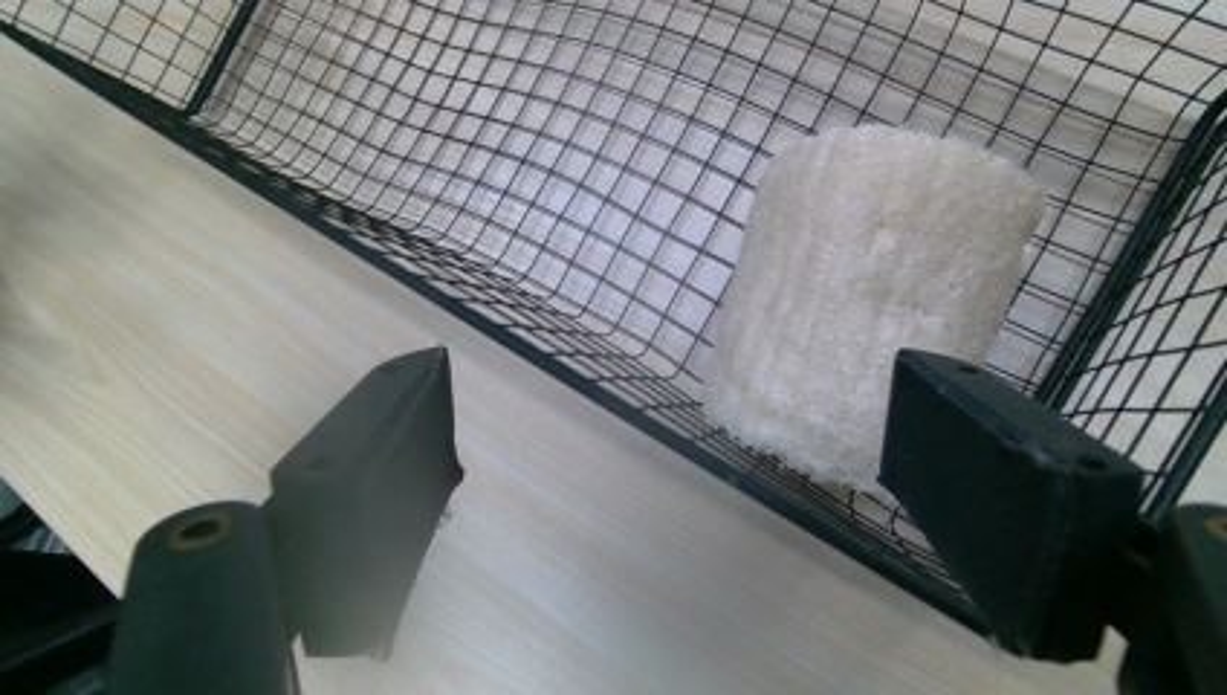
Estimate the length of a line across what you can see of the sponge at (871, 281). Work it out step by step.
Real span ≈ 7.5 cm
Endpoints: (803, 471), (924, 136)
Span in pixels = √((924 − 803)² + (471 − 136)²) = 356 px
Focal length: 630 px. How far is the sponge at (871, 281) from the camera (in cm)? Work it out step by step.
Depth = focal length × real span / span in pixels = 630 × 7.5 / 356 = 13.3 cm
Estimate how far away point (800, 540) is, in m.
0.190
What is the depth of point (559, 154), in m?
0.233
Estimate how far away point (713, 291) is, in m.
0.208
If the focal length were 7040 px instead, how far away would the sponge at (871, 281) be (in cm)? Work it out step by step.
Depth = focal length × real span / span in pixels = 7040 × 7.5 / 356 = 148.3 cm
